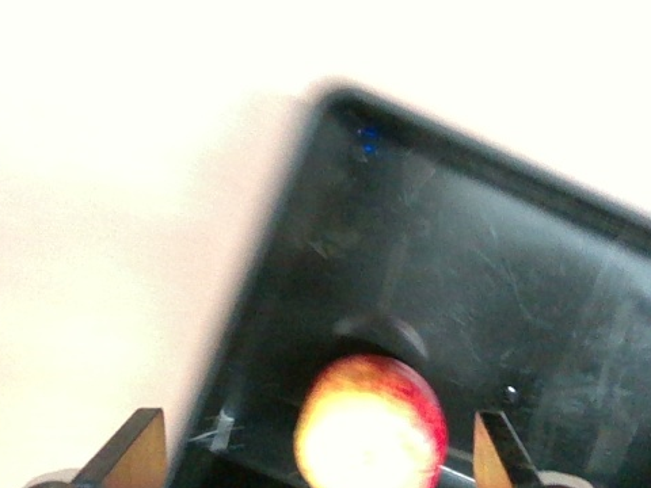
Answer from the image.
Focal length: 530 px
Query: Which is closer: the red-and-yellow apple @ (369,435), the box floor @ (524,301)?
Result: the red-and-yellow apple
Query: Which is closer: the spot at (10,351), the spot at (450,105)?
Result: the spot at (450,105)
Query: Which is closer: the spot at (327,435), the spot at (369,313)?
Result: the spot at (327,435)
